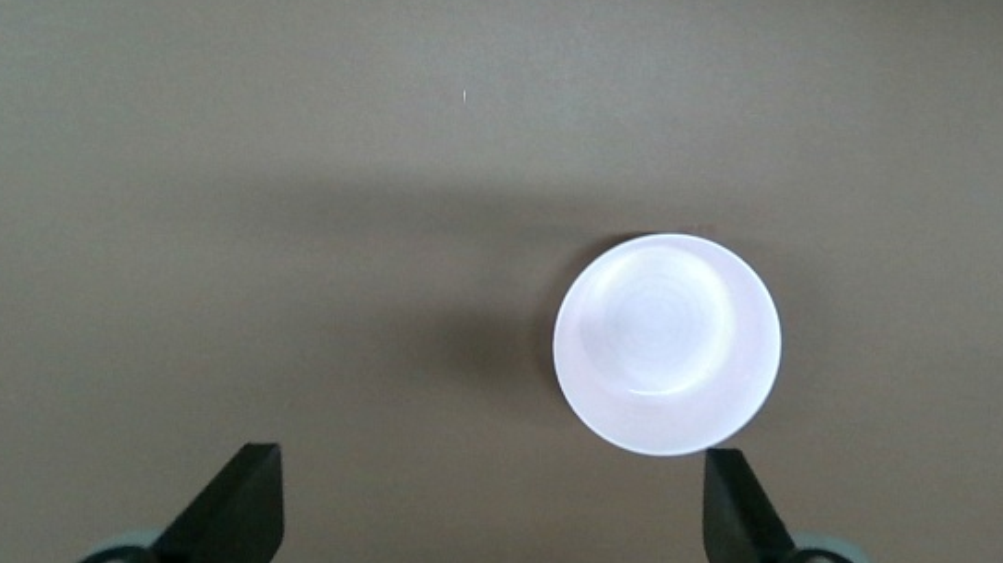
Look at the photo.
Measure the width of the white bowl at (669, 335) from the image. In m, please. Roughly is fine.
Something like 0.12m.

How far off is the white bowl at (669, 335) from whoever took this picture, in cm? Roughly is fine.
It's roughly 42cm from the lens.

